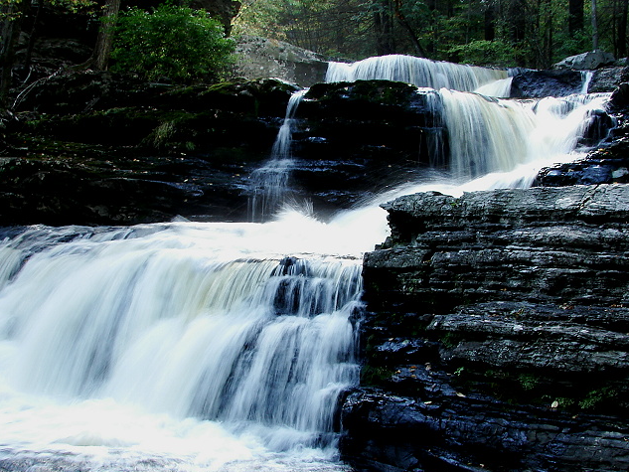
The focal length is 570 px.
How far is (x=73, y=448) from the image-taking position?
4704 mm

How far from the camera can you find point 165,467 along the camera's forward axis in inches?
171

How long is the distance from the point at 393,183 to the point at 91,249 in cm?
568

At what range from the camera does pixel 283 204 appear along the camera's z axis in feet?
35.9

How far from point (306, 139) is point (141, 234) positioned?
407cm

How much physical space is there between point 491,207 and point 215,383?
321cm

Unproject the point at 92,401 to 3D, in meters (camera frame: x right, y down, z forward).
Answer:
(-2.38, 1.78, 6.02)

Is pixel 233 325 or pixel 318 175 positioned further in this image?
pixel 318 175

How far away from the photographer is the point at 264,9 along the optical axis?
27.9 m

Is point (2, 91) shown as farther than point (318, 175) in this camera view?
Yes

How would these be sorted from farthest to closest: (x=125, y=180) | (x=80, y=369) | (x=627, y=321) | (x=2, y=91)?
(x=2, y=91) > (x=125, y=180) > (x=80, y=369) > (x=627, y=321)

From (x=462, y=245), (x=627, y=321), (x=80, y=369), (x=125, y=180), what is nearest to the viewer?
(x=627, y=321)

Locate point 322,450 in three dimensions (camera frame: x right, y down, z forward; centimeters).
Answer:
(7, 181, 480)

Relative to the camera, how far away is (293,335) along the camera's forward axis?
5649mm

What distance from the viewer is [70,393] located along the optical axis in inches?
248

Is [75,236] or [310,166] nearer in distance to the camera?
[75,236]

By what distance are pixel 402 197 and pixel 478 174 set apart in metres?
5.38

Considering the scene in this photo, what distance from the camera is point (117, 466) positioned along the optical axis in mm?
4310

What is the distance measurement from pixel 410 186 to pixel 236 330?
580 centimetres

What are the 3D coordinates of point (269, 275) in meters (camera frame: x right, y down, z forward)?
(-0.50, 0.44, 6.34)

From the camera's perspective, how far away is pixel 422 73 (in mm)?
16834

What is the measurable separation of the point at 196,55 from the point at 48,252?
7.64 meters

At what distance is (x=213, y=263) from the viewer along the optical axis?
6929 mm
